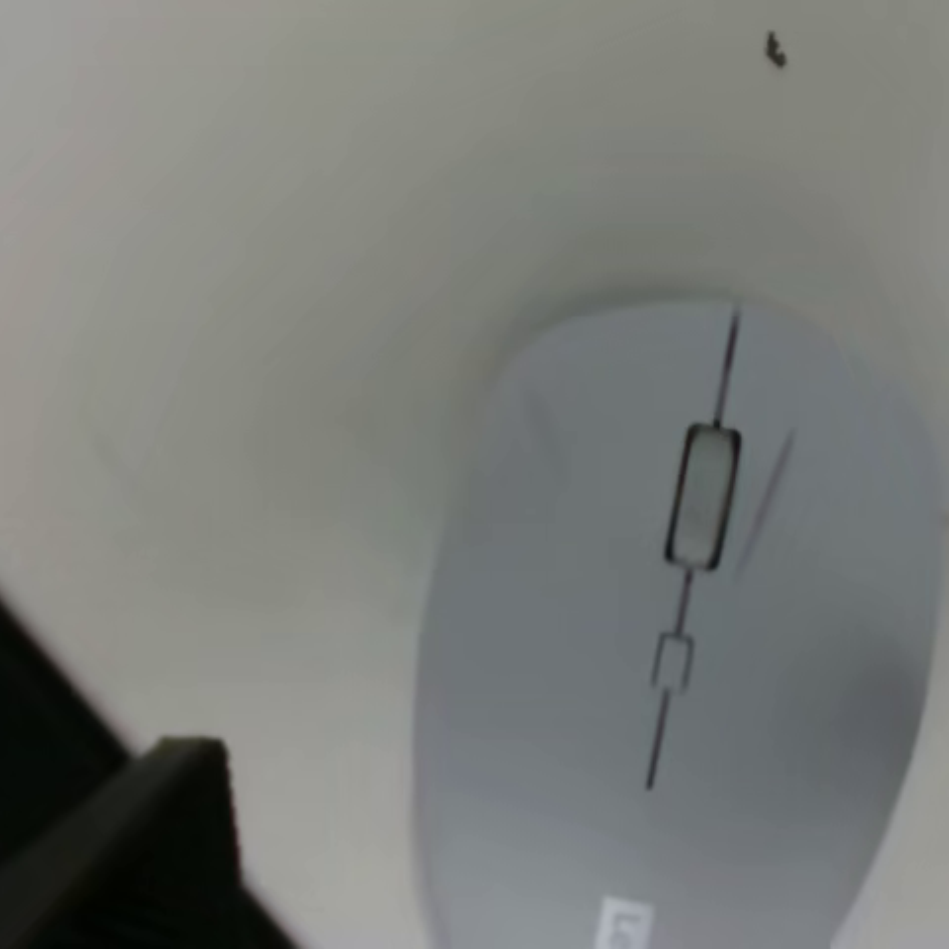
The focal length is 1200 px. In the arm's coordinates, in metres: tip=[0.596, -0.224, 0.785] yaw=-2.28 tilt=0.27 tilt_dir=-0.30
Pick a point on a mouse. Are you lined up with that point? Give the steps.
Mouse: pixel (681, 641)
Going straight down, the gripper lands at: (623, 658)
Gap right in the picture ~ 0.007 m
Gap up in the picture ~ 0.002 m
Picture right, in the arm's axes = (cos(yaw), sin(yaw)) = (cos(-2.28), sin(-2.28)) = (-0.651, -0.759)
Picture up, in the arm's axes = (-sin(yaw), cos(yaw)) = (0.759, -0.651)
Move = gap right * picture right + gap up * picture up = 0.007 * (-0.651, -0.759) + 0.002 * (0.759, -0.651) = (-0.003, -0.007) m
New position = tip + move = (0.596, -0.224) + (-0.003, -0.007) = (0.593, -0.231) m
Distance to move = sqrt((-0.003)**2 + (-0.007)**2) = 0.008 m
Lined up (within 0.02 m)? 0.008 < 0.02, so yes
